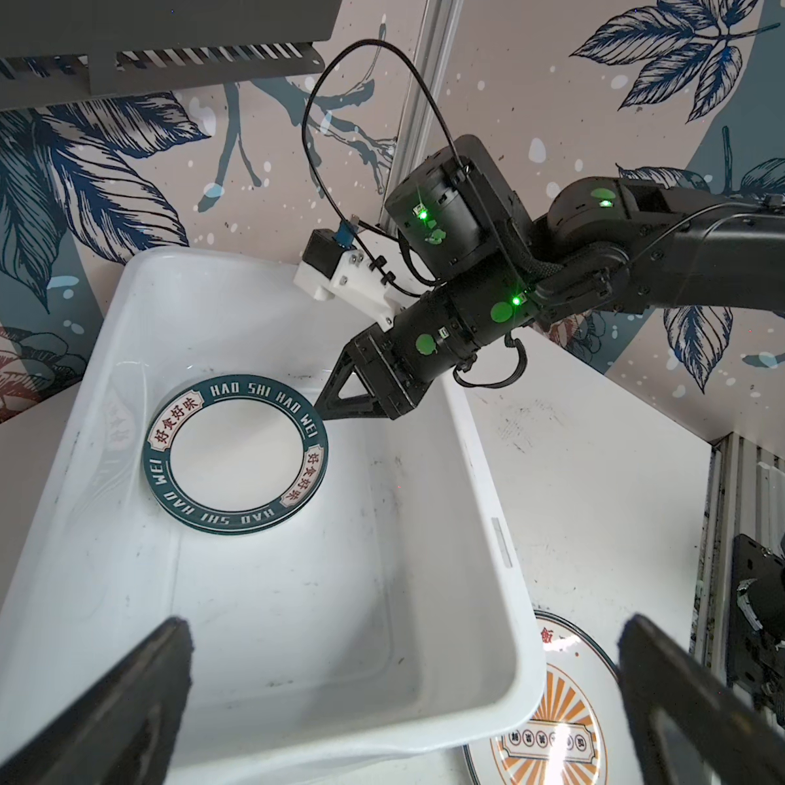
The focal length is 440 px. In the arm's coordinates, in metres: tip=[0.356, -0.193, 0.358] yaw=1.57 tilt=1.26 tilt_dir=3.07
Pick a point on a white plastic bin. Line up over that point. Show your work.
White plastic bin: at (360, 614)
Spot straight below the gripper: (314, 767)
Gap right in the picture ~ 0.040 m
Gap up in the picture ~ 0.120 m
Picture right, in the arm's axes = (cos(yaw), sin(yaw)) = (cos(1.57), sin(1.57)) = (0.001, 1.000)
Picture up, in the arm's axes = (-sin(yaw), cos(yaw)) = (-1.000, 0.001)
Move = gap right * picture right + gap up * picture up = 0.040 * (0.001, 1.000) + 0.120 * (-1.000, 0.001) = (-0.120, 0.040) m
Target = tip + move = (0.356, -0.193) + (-0.120, 0.040) = (0.236, -0.153) m
Length of the move = sqrt((-0.120)**2 + 0.040**2) = 0.126 m
Lined up before moving (within 0.02 m)? 0.126 >= 0.02, so no
